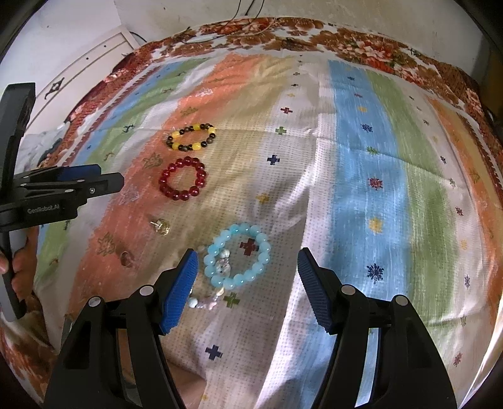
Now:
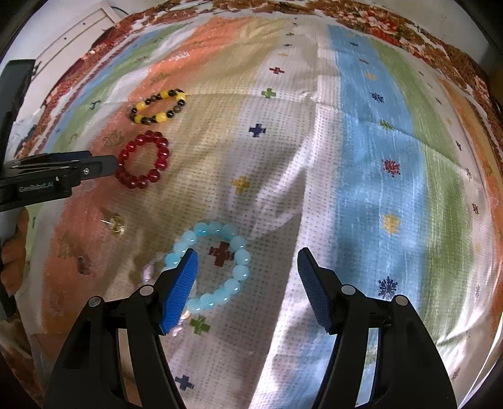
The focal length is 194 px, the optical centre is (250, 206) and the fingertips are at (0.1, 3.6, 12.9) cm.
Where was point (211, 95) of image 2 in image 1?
[236, 130]
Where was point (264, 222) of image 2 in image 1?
[280, 224]
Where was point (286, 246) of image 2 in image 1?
[295, 239]
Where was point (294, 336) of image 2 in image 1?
[304, 306]
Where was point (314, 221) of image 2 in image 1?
[316, 222]
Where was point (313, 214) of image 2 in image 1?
[315, 218]
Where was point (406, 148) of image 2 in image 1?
[389, 167]
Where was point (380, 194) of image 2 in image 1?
[366, 203]
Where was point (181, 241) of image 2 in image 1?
[219, 238]
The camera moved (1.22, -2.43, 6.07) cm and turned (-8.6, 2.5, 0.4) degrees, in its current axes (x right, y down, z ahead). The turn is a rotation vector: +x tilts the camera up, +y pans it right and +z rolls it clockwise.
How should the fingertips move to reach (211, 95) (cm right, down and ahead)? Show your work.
In image 1: (236, 130)
Lens distortion: too large to triangulate
Depth by eye ≈ 20.2 cm
Right of the camera ≈ -4.7 cm
Down from the camera ≈ -13.4 cm
From the fingertips = (right, down, depth) - fingertips = (-4.7, -13.4, 20.2) - (0.1, 3.6, 12.9) = (-4.8, -17.0, 7.3) cm
Between the fingers? no
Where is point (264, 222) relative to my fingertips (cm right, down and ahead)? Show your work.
In image 1: (280, 224)
Lens distortion: small
With the camera's turn undone = (280, 224) rotated by (8.6, -2.5, -0.4) degrees = (271, 195)
Disparity in y = 195 - 222 = -27 px
Pixels from centre = 195 - 206 = -11 px
Depth = (focal length * move down - pixels from centre * move ahead) / disparity = (194 * (-2.43) - (-11) * 6.07) / (-27) = (-471.42 - (-66.77)) / (-27) = -404.65 / (-27) = 15.0 cm
Right of the camera = (x - centre x) * depth / focal length = (264 - 250) * 15.0 / 194 = 1.1 cm
Down from the camera = (y - centre y) * depth / focal length = (222 - 206) * 15.0 / 194 = 1.2 cm
From the fingertips = (right, down, depth) - fingertips = (1.1, 1.2, 15.0) - (0.1, 3.6, 12.9) = (1.0, -2.4, 2.1) cm
Between the fingers? no
